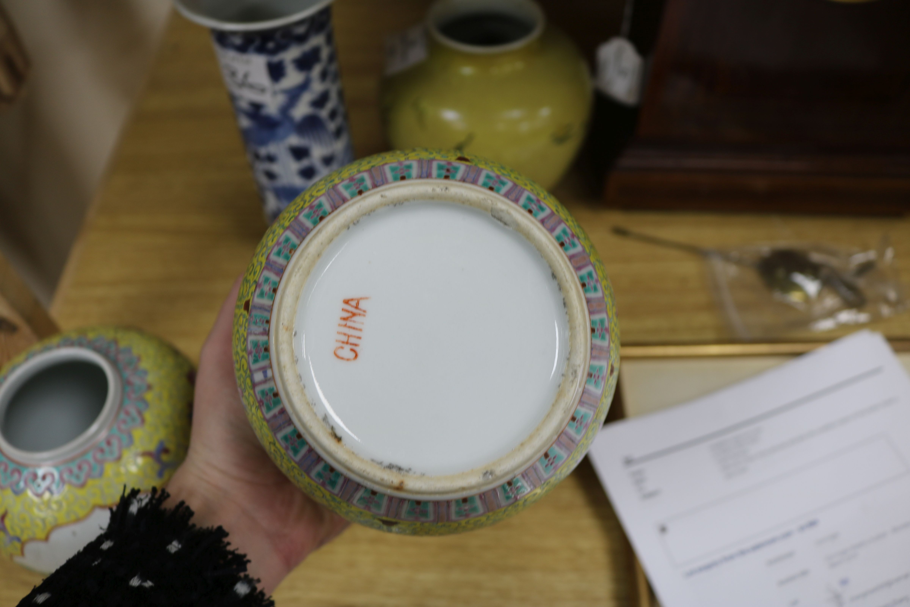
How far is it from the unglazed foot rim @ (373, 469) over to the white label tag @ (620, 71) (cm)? 30.5 cm
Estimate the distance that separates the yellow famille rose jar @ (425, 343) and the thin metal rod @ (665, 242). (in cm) 27.9 cm
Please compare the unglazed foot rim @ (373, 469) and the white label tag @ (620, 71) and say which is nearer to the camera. The unglazed foot rim
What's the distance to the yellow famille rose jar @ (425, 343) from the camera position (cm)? 31.5 cm
